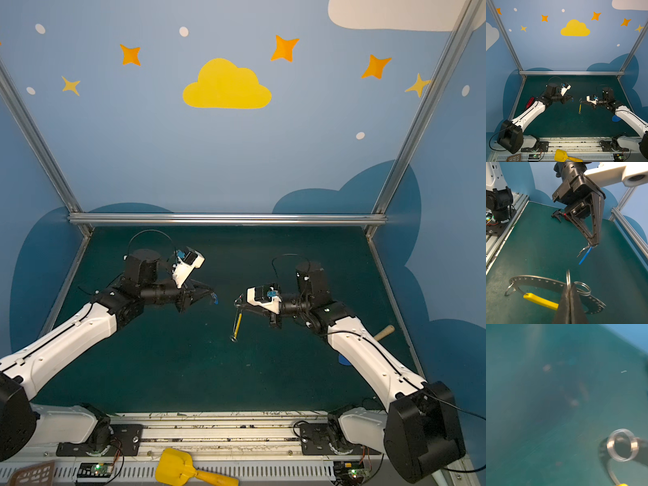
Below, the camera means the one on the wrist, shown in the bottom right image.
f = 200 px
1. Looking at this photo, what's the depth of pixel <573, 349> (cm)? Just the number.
53.6
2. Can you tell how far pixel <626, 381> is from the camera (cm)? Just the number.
51.5
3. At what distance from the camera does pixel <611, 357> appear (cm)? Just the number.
55.8
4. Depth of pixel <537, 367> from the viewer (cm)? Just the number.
46.5
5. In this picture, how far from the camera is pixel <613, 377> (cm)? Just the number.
51.2
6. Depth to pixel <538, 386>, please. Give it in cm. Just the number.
43.3
